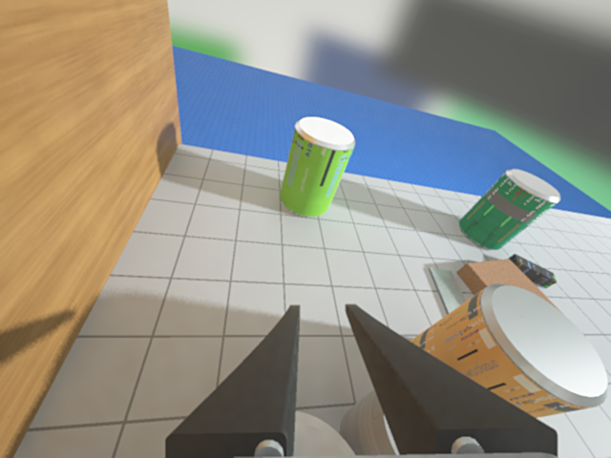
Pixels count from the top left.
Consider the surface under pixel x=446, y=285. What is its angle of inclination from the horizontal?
0 degrees
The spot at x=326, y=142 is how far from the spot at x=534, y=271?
0.358 meters
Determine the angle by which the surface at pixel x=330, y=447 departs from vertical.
17 degrees
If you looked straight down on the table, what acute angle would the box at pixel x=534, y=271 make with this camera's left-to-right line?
28 degrees
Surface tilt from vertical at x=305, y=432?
18 degrees
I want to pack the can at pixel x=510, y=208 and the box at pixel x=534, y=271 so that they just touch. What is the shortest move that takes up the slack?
0.018 meters
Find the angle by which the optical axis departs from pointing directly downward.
47 degrees
